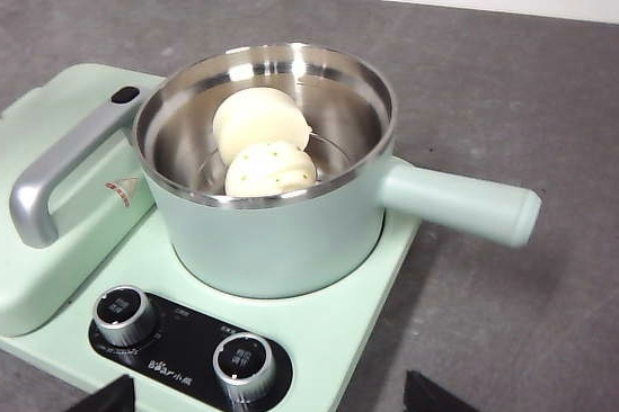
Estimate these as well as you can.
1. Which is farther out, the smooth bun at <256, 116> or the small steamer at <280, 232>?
The smooth bun.
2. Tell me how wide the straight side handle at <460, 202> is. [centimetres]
2.8 cm.
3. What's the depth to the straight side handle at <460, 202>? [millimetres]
271 mm.
